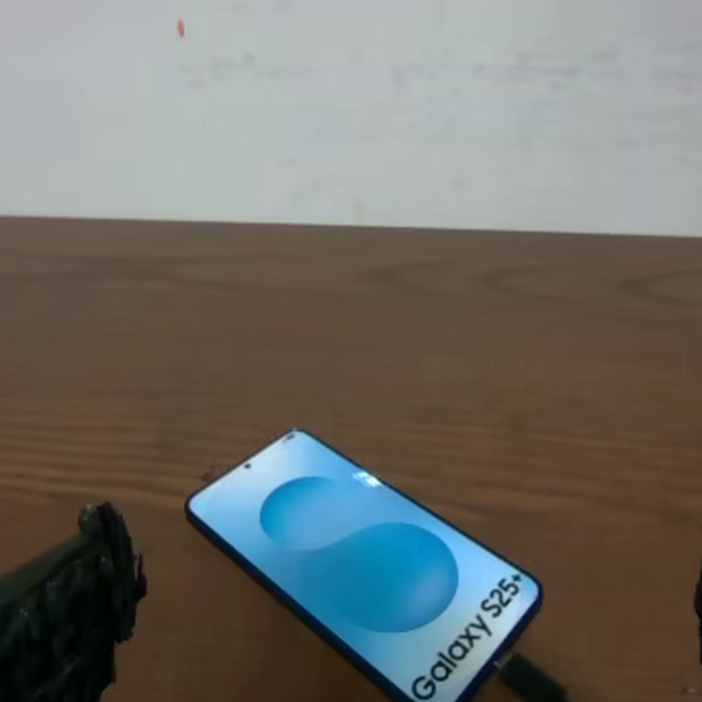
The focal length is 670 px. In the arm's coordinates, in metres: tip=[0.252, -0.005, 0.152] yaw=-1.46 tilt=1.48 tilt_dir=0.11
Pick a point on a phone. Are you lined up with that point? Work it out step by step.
Phone: at (398, 588)
Where the gripper would land if lowered straight down: below the image
Gap right in the image ≈ -0.003 m
Gap up in the image ≈ 0.115 m
Image right, in the arm's axes = (cos(yaw), sin(yaw)) = (cos(-1.46), sin(-1.46)) = (0.111, -0.994)
Image up, in the arm's axes = (-sin(yaw), cos(yaw)) = (0.994, 0.111)
Move = gap right × image right + gap up × image up = -0.003 × (0.111, -0.994) + 0.115 × (0.994, 0.111) = (0.114, 0.016) m
Goal = tip + move = (0.252, -0.005) + (0.114, 0.016) = (0.366, 0.011) m
Length of the move = √(0.114² + 0.016²) = 0.115 m
Lined up (within 0.02 m)? 0.115 ≥ 0.02, so no
